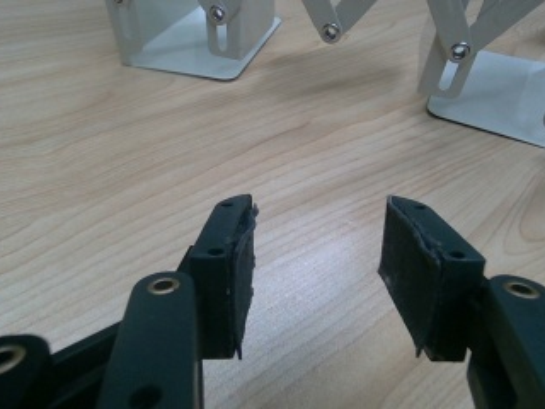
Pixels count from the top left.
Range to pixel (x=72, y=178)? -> 186 millimetres
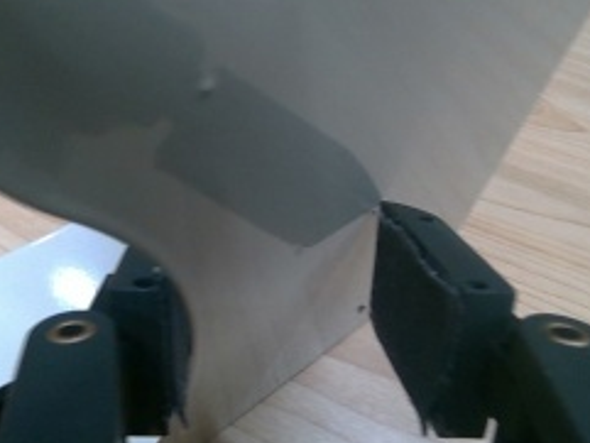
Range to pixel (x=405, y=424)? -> 148 millimetres
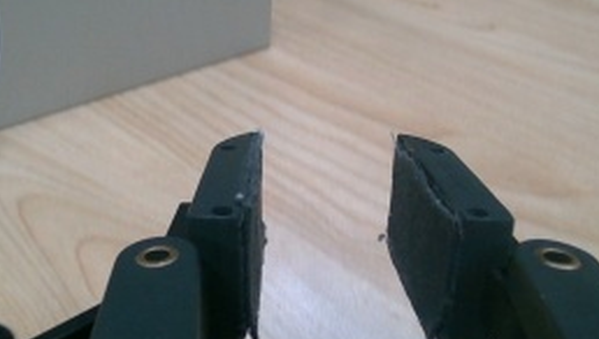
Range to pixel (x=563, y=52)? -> 261 millimetres
